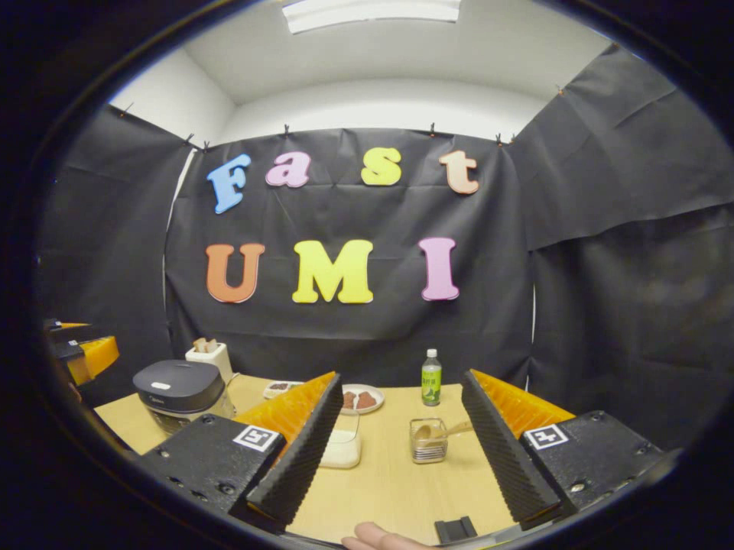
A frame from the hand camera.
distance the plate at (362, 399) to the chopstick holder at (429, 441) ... 0.375 meters.
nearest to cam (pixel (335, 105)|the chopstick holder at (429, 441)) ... The chopstick holder at (429, 441).
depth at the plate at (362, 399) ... 0.709 meters.
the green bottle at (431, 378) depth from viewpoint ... 0.662 meters.
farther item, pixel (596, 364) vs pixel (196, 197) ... Pixel (196, 197).
